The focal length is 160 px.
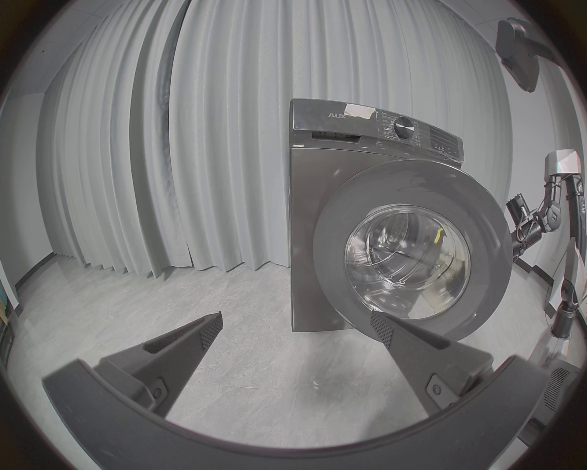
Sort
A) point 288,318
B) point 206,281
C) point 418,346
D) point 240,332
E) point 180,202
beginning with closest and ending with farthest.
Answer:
point 418,346, point 240,332, point 288,318, point 180,202, point 206,281

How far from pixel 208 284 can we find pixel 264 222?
53.9cm

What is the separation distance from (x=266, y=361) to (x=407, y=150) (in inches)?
33.36

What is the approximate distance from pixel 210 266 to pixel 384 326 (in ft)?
4.016

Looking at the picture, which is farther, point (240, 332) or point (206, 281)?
point (206, 281)

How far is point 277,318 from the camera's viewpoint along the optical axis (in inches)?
28.32

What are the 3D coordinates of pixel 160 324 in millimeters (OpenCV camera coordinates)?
(-673, 454, 596)

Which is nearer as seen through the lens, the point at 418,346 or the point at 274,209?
the point at 418,346

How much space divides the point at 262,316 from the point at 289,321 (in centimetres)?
13.3

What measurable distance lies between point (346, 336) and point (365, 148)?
2.355 feet

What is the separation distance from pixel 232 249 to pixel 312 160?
841 millimetres

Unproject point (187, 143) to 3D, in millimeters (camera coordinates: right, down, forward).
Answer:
(-597, -514, 723)

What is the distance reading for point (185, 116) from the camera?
65.8cm

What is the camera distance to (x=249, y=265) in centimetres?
104.1

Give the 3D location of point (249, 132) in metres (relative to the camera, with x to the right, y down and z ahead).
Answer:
(-0.232, -0.538, 0.738)

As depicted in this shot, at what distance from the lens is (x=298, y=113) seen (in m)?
0.313

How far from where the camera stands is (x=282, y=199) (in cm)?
87.1

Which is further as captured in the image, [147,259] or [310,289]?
[147,259]

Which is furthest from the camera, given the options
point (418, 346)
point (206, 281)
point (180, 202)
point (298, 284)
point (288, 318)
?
point (206, 281)

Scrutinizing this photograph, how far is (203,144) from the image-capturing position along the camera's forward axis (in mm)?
709

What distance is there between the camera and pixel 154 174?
0.713m

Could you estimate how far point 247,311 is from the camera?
75.1 centimetres

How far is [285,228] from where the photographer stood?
93.9cm
